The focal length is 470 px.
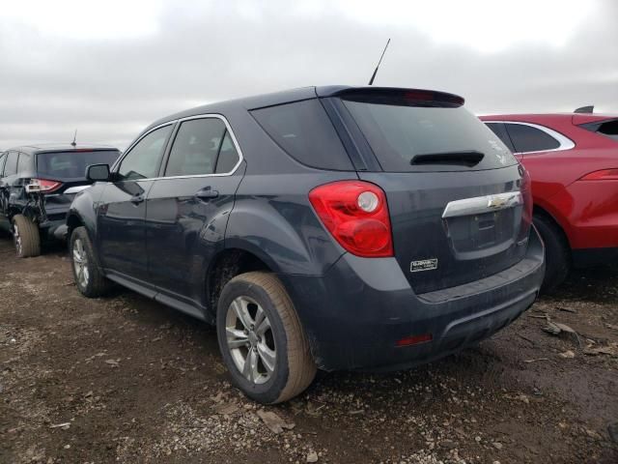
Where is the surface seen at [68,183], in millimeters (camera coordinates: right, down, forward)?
(-3247, -657, 6391)

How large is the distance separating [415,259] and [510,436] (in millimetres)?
978

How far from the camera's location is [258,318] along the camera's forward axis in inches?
96.1

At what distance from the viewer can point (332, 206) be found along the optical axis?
2.06 metres

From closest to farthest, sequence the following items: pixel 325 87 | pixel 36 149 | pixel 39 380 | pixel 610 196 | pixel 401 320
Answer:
pixel 401 320
pixel 325 87
pixel 39 380
pixel 610 196
pixel 36 149

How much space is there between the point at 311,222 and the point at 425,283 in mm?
570

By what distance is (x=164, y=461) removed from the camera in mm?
2123

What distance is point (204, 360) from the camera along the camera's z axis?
313cm

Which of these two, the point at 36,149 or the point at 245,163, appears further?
the point at 36,149

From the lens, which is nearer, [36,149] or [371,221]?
[371,221]

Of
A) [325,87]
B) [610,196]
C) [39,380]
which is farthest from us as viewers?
[610,196]

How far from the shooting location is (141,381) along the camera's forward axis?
288 cm

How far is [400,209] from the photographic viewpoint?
205cm

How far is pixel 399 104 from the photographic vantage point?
2.47 metres

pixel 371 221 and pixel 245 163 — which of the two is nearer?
pixel 371 221

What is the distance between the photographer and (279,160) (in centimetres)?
237

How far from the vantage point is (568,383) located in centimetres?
271

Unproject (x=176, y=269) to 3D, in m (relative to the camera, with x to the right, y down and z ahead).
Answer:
(-0.84, 0.24, 3.01)

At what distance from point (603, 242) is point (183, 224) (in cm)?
306

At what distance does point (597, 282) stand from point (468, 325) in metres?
2.97

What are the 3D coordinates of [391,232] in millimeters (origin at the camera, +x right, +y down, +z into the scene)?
(353, 2, 2027)

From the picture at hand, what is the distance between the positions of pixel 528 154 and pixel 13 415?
415 centimetres

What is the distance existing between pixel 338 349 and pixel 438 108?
1450 millimetres
